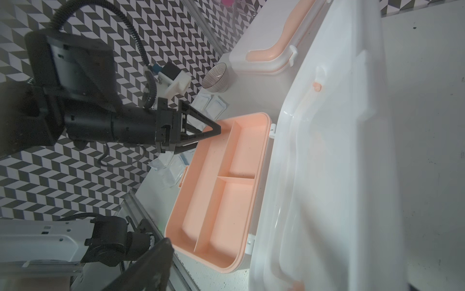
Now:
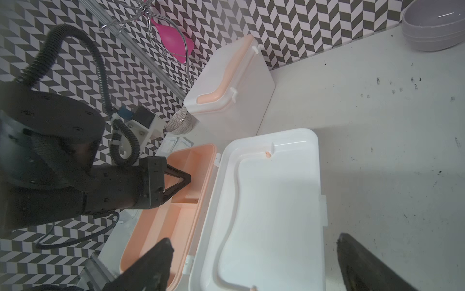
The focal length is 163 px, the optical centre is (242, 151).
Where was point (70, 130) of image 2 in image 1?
moved
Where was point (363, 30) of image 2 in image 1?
out of view
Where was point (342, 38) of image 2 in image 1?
out of view
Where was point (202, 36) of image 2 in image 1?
out of view
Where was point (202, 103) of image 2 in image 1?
[252, 61]
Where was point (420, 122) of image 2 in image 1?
out of view
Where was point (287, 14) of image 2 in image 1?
out of view
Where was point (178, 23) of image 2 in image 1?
out of view
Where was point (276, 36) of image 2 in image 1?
out of view
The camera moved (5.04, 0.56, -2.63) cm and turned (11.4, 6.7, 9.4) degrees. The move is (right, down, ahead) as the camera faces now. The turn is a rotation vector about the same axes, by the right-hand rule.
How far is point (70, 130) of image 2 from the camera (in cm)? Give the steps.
In image 1: it moved, so can't triangulate
Estimated depth ≈ 14.6 cm
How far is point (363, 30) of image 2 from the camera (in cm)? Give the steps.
In image 1: out of view, so can't triangulate
Estimated depth ≈ 42.2 cm
